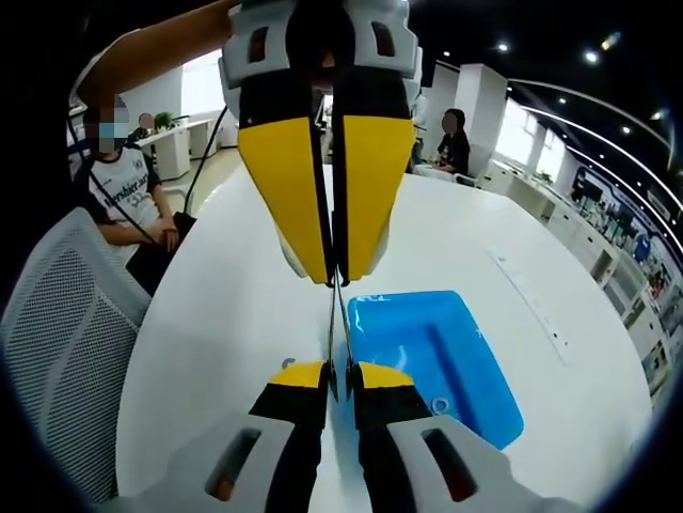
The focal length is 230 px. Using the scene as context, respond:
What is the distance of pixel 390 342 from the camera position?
222 mm

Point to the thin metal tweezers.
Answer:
[332, 321]

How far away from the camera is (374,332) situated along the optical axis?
0.225m

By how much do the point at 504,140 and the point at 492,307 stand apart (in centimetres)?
488.1

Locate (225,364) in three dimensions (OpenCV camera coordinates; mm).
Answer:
(-112, 97, 176)

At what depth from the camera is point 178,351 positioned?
6.74 inches

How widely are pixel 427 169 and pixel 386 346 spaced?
212.0 cm

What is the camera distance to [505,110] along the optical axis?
109.36 inches

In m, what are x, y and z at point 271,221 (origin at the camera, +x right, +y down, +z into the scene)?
(-0.128, -0.070, 0.379)

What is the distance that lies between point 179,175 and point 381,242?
142.52 inches

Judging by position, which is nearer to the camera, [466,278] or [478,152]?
[466,278]

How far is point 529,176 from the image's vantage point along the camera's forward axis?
2210mm

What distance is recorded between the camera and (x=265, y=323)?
222 millimetres

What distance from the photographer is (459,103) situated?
302.6 cm

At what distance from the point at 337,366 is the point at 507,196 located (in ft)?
10.469

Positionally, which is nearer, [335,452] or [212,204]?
[335,452]

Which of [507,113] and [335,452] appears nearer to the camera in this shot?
[335,452]

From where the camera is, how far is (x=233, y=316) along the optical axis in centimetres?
22.0
